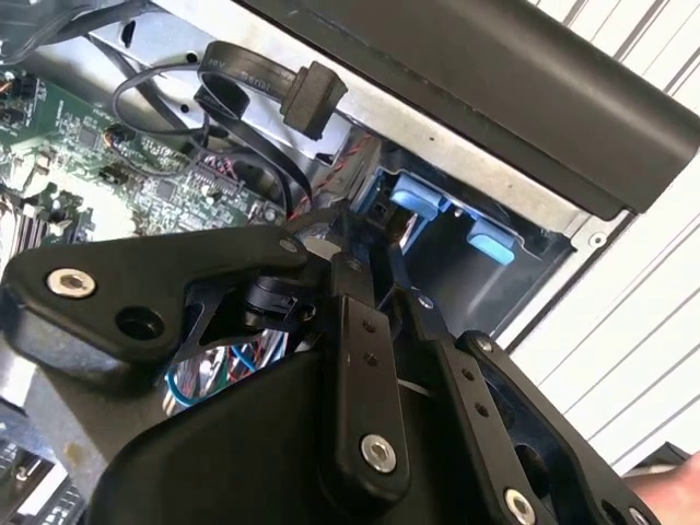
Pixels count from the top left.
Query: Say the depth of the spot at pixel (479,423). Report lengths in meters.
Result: Approx. 0.080 m.
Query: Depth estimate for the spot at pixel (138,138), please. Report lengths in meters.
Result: Approx. 0.291 m.
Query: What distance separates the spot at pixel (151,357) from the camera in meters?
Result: Approx. 0.066 m.
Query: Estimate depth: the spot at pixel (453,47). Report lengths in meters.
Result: Approx. 0.116 m.
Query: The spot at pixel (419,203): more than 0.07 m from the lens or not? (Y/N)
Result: Y.
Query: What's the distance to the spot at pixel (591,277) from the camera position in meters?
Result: Approx. 0.314 m.
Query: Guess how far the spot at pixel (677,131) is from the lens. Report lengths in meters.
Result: Approx. 0.122 m.
